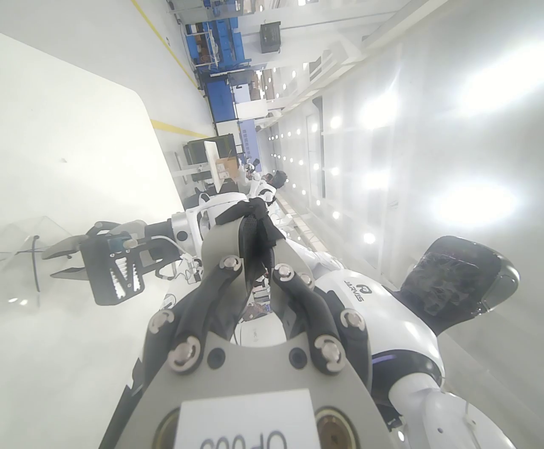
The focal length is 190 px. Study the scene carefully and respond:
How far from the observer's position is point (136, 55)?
209.1 cm

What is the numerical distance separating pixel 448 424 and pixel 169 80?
13.428 feet

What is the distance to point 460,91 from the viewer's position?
122.94 inches

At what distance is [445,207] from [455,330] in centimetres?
217.0

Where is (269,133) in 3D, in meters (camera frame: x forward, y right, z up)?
(6.525, 0.260, 3.085)

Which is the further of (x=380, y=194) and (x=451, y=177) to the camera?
(x=380, y=194)

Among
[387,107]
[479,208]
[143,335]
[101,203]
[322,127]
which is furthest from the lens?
[322,127]

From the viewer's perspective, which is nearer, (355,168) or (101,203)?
(101,203)

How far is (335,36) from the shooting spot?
14.609ft

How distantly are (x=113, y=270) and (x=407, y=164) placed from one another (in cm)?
511.7

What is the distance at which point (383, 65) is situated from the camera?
414.3cm

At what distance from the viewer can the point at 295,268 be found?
0.099 m

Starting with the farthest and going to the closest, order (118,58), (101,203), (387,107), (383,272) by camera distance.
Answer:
(383,272), (387,107), (118,58), (101,203)

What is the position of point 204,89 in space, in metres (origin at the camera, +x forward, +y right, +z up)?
(5.185, -1.574, 3.646)

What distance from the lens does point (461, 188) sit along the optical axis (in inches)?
129.75

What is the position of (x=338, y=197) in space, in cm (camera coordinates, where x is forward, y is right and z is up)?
(581.7, 237.7, 77.8)

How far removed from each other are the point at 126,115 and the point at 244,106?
6.205 m

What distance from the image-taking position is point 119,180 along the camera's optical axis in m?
0.479

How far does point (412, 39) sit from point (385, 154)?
2.064 m

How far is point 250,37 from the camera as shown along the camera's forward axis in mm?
4531

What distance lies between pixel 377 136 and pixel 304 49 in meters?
2.822

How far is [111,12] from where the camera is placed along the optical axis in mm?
1787
